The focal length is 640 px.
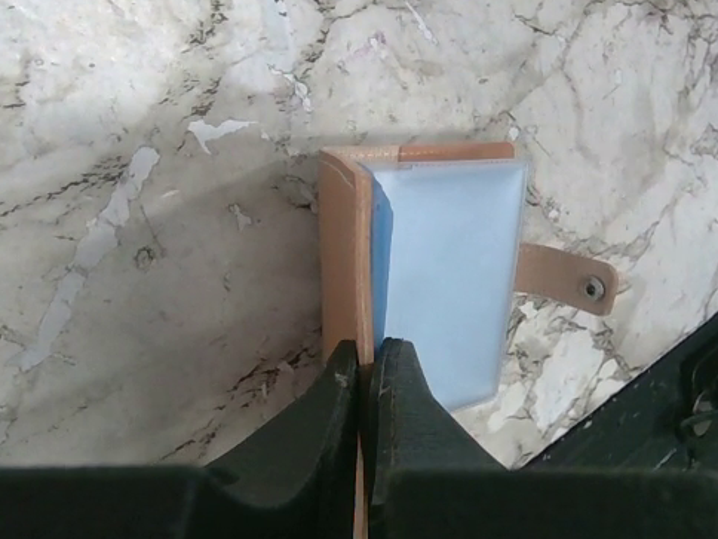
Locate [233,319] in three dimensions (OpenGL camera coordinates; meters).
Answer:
(-0.037, -0.015, -0.195)

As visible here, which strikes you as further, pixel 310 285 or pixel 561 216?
pixel 561 216

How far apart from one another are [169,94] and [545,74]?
16.3 cm

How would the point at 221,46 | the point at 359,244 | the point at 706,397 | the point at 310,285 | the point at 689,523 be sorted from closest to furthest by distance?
the point at 689,523 → the point at 359,244 → the point at 221,46 → the point at 310,285 → the point at 706,397

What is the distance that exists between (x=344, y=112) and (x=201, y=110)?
0.160 feet

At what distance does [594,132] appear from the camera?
294mm

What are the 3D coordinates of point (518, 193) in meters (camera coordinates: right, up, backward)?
(0.054, 0.026, -0.214)

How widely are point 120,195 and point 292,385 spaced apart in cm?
8.0

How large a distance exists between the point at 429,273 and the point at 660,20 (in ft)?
0.70

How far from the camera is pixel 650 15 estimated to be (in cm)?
31.2

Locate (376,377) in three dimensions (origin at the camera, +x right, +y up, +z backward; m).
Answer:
(0.003, -0.020, -0.120)

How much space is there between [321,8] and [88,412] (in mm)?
134

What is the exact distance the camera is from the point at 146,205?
17.5 cm

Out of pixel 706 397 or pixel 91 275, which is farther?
pixel 706 397

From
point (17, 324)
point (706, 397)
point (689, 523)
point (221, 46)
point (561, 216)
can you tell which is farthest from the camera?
point (706, 397)

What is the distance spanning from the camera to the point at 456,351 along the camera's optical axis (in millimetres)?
232

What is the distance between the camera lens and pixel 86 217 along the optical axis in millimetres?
166

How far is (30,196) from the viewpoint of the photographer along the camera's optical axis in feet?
0.52

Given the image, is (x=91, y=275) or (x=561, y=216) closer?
(x=91, y=275)

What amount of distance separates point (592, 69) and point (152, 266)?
0.711ft

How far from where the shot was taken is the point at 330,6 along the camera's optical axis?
0.658 ft

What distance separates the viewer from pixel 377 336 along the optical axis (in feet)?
0.46

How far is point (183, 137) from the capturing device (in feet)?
0.59
